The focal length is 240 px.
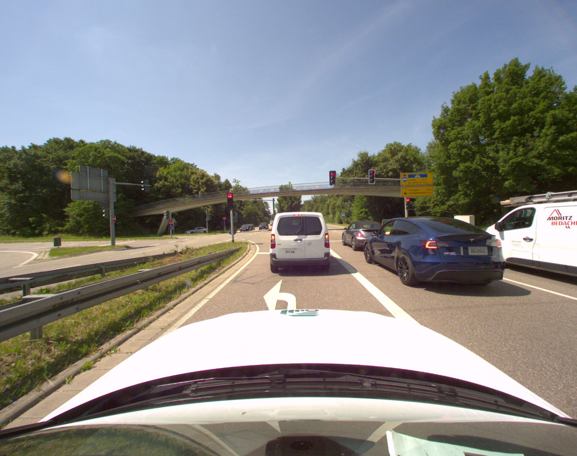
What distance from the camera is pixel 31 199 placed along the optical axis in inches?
1847

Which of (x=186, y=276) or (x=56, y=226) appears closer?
(x=186, y=276)

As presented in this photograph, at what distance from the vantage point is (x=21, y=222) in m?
46.0

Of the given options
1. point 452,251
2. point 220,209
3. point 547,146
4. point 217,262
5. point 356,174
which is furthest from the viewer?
point 220,209

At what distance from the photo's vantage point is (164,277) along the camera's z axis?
16.5 feet

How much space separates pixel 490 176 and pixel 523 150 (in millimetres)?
3515

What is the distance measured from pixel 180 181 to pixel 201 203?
17.8m

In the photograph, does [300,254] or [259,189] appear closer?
[300,254]

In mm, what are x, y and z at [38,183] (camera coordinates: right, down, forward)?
(-48722, -8698, 47603)

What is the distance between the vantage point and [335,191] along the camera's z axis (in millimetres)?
35954

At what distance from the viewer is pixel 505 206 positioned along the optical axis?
24.0ft

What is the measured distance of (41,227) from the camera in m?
45.9

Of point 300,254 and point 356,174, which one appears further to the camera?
point 356,174

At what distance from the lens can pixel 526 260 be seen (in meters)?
6.12

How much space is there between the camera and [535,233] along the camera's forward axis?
230 inches

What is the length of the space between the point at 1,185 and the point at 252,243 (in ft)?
199

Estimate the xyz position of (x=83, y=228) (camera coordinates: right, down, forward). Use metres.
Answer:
(-37.36, 0.10, 44.51)

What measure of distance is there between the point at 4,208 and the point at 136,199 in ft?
71.8

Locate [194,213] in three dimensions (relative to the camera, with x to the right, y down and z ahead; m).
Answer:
(-21.28, -3.43, 54.62)

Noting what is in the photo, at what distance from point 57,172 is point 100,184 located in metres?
45.9

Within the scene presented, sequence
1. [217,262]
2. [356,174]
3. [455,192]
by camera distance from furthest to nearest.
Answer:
[356,174], [455,192], [217,262]

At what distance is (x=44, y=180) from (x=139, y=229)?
19.8 metres

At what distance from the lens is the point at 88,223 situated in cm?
4500
